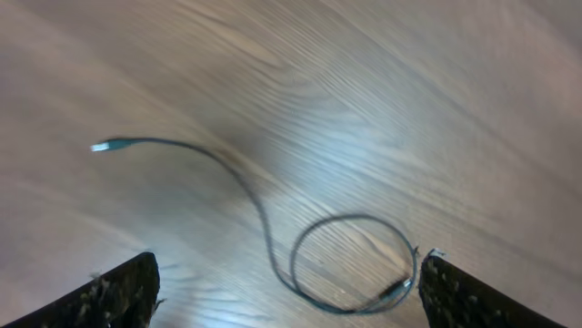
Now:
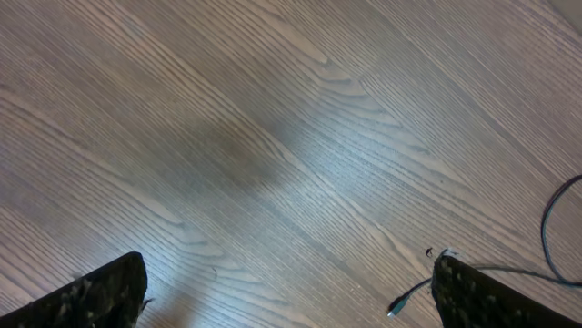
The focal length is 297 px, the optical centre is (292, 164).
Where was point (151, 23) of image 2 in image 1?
[92, 44]
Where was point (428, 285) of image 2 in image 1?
[415, 285]
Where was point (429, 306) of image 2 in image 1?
[416, 304]
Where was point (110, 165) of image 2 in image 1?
[67, 197]
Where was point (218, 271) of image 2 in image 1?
[194, 293]
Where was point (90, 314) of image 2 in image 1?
on the gripper
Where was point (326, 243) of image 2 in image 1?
[303, 252]
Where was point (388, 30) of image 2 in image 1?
[342, 25]
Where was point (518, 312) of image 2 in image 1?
on the gripper
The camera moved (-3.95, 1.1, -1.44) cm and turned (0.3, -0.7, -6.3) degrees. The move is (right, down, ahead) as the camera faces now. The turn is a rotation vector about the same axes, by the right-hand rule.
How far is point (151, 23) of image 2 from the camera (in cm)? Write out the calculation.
Match in image 1: (92, 44)
Lens distortion: small
Corrected for the turn = (92, 44) rotated by (-0.3, 0.7, 6.3) degrees = (112, 26)
Shift in x = 112 - 151 = -39 px
Pixels from centre = 112 - 292 = -180 px
Depth = (focal length · move right - pixels from centre · move ahead) / shift = (297 · (-3.95) - (-180) · (-1.44)) / (-39) = (-1173.15 - 259.2) / (-39) = -1432.35 / (-39) = 36.7 cm
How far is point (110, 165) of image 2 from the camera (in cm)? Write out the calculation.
Match in image 1: (67, 197)
Lens distortion: small
Corrected for the turn = (67, 197) rotated by (-0.3, 0.7, 6.3) degrees = (70, 174)
Shift in x = 70 - 110 = -40 px
Pixels from centre = 70 - 292 = -222 px
Depth = (focal length · move right - pixels from centre · move ahead) / shift = (297 · (-3.95) - (-222) · (-1.44)) / (-40) = (-1173.15 - 319.68) / (-40) = -1492.83 / (-40) = 37.3 cm
